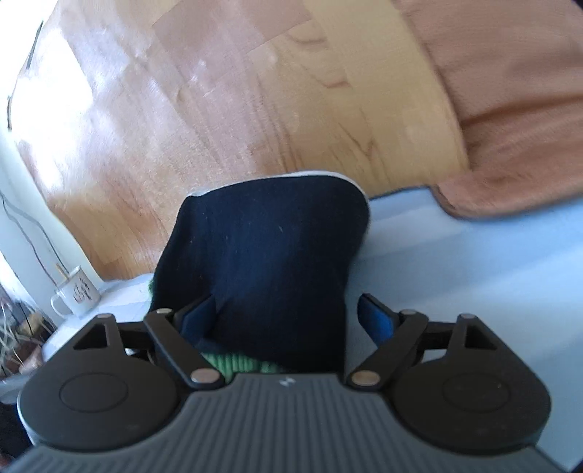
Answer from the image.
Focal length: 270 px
Measured from the camera, the closer of the spot at x=452, y=235 and the spot at x=387, y=218 is the spot at x=452, y=235.
The depth of the spot at x=113, y=286 is 21 inches.
The spot at x=264, y=35 lies at a distance from the spot at x=449, y=379 of about 14 inches.
Comparing the spot at x=264, y=35 and the spot at x=475, y=240, the more distant object is the spot at x=264, y=35.
The distance from the camera to the spot at x=200, y=183 is 15 inches.
The straight-line distance between the spot at x=387, y=218 and the spot at x=452, y=235 is 3 inches.
Measured from the camera, the spot at x=449, y=379 is 2 inches away.
